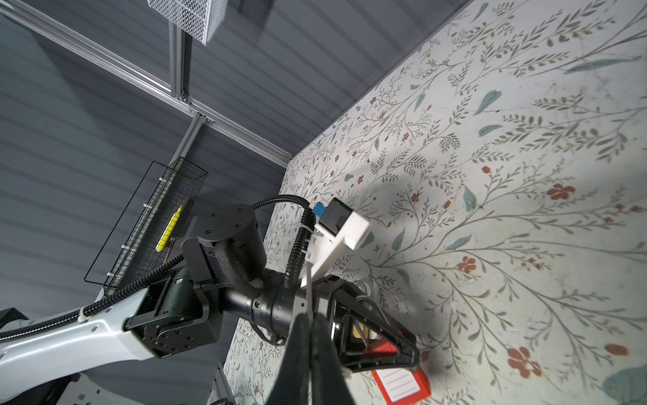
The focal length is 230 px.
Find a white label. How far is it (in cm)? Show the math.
Position in the image: (403, 385)
Edges: (384, 387), (412, 373)
Size in pixels = √((412 − 384)² + (387 − 373)²) = 31 px
True size ≈ 2.7 cm
Depth = focal length × true size ÷ size in pixels = 230 × 2.7 ÷ 31 = 20.0 cm
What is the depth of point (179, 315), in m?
0.218
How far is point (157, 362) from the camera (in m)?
0.665
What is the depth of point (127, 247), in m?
0.662
